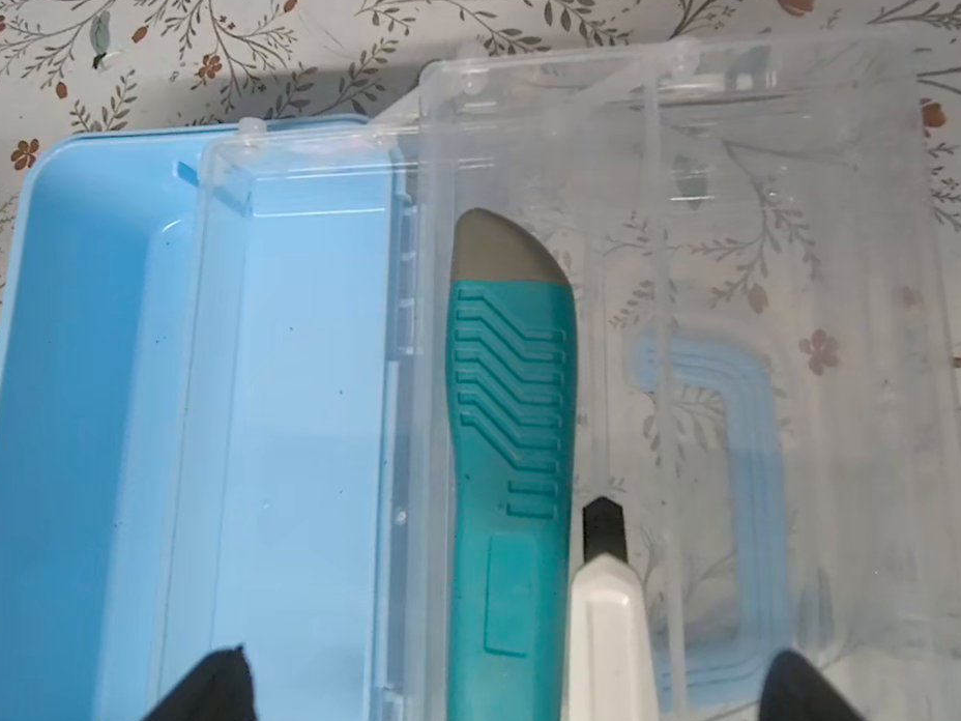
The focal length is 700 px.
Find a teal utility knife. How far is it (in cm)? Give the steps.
Pixel: (510, 333)
Opposite edges: (454, 570), (566, 570)
Size in the image = 566 - 454 = 112 px
Actual size ≈ 2.7 cm
Depth = focal length × actual size / size in the image = 700 × 2.7 / 112 = 16.9 cm
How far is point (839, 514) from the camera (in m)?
0.267
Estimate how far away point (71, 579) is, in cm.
28.7
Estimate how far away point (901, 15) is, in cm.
30.5
